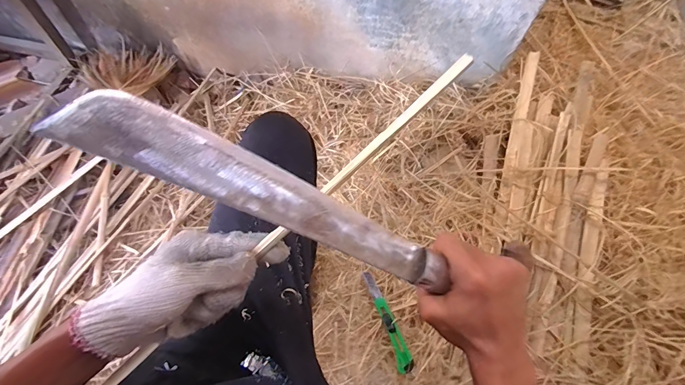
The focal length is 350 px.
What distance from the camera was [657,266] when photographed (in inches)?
27.00

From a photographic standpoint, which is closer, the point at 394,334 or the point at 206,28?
the point at 394,334

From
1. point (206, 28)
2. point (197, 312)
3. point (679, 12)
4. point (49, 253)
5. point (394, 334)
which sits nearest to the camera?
point (197, 312)

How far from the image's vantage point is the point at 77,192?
2.954 ft

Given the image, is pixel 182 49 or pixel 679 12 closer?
pixel 182 49

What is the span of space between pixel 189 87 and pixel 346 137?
0.538m

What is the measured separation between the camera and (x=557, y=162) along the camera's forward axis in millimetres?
783

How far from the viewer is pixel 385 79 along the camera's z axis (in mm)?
983

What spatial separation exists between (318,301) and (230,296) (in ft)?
1.662

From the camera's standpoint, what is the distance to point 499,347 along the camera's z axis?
28.2 cm

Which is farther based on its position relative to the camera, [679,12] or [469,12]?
[679,12]

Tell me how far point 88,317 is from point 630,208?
36.87 inches

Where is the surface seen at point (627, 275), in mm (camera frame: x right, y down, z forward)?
(562, 164, 689)

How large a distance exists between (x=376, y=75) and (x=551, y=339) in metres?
0.759

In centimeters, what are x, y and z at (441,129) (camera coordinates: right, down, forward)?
(25.3, -16.3, 89.7)

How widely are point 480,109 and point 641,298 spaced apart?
0.519 metres

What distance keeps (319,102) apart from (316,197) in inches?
31.07

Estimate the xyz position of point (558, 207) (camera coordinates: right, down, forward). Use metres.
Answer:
(0.474, 0.033, 0.766)

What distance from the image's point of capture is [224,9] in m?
0.868

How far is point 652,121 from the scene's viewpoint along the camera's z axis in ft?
2.936

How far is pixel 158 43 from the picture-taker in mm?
1015

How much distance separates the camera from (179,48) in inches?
40.50

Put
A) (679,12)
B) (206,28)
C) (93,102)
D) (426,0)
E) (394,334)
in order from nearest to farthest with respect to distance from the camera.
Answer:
(93,102)
(394,334)
(426,0)
(206,28)
(679,12)
